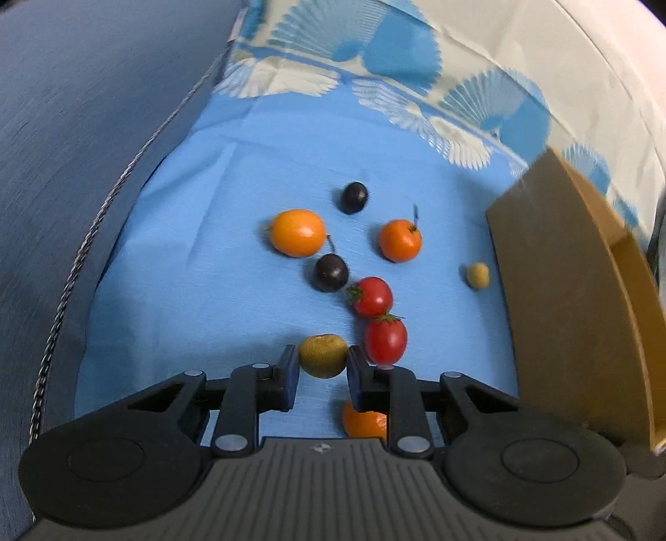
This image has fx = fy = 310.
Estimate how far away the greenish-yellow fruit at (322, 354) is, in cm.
15.5
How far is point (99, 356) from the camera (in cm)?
15.2
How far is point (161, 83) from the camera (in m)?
0.18
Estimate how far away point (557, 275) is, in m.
0.24
